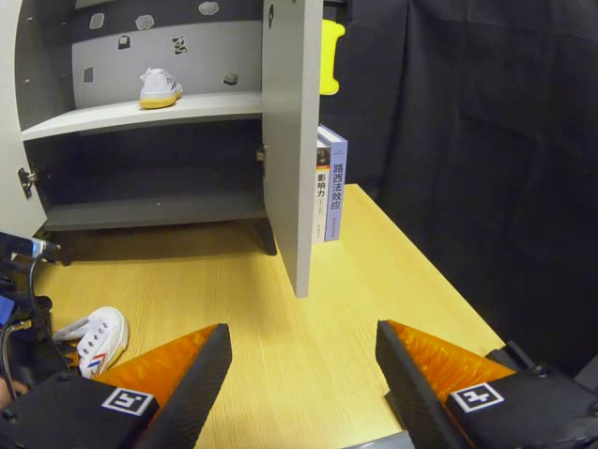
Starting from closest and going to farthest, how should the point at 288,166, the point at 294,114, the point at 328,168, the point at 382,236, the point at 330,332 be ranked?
the point at 294,114, the point at 288,166, the point at 330,332, the point at 328,168, the point at 382,236

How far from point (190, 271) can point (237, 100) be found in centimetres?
37.2

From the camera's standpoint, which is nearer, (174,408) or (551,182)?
(174,408)

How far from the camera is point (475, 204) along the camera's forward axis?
32.83 inches

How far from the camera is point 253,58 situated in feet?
2.039

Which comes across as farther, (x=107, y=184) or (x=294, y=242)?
(x=107, y=184)

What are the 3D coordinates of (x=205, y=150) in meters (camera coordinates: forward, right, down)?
(0.736, -0.247, -0.215)

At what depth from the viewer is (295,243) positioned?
0.307 metres

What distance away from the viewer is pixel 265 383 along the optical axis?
1.159 feet

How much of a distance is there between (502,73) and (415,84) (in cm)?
35.6

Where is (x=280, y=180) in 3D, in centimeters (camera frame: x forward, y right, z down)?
(35.1, -2.2, -5.8)

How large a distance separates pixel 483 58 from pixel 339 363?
0.968 m

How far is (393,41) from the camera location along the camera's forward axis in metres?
0.846

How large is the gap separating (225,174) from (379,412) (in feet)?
1.980

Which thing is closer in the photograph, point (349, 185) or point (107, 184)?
point (107, 184)

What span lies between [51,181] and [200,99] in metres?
0.389

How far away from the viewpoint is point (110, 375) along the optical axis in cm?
8.4

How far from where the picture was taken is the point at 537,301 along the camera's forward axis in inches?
25.88

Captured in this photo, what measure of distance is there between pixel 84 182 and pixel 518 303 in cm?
128.6

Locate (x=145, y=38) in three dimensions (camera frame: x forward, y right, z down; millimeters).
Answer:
(523, -378, -498)

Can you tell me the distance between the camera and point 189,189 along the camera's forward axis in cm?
58.8

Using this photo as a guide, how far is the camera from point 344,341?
0.427 meters

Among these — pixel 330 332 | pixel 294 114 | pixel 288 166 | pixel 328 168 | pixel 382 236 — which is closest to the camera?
pixel 294 114
